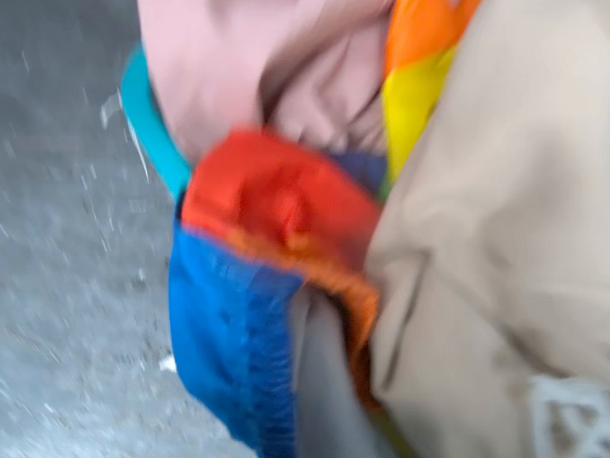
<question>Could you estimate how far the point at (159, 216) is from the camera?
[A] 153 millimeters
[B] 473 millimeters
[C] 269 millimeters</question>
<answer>C</answer>
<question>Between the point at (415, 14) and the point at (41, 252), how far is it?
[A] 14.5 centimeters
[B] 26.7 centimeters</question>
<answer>B</answer>
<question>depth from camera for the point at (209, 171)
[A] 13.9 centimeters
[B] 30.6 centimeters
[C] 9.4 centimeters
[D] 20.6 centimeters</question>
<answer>A</answer>
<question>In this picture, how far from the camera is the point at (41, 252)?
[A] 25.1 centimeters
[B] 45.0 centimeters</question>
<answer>A</answer>
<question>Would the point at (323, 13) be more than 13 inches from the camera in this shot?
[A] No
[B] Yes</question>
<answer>A</answer>
